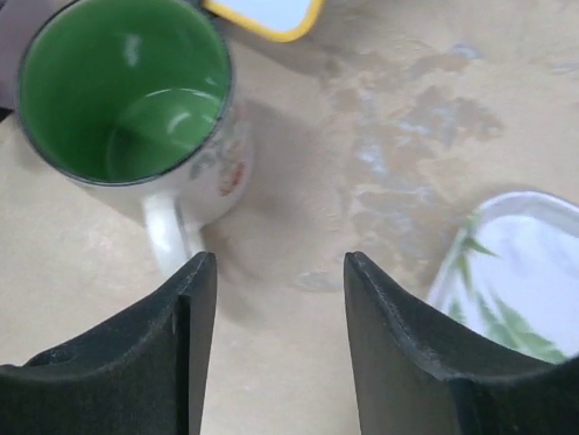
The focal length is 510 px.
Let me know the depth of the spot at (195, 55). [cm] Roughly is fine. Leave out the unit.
28
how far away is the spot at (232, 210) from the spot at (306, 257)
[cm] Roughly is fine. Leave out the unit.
6
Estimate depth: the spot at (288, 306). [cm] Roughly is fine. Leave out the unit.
31
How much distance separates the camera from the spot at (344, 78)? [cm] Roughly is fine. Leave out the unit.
34
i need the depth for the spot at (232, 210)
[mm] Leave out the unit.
326
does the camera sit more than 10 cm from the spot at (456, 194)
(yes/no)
yes
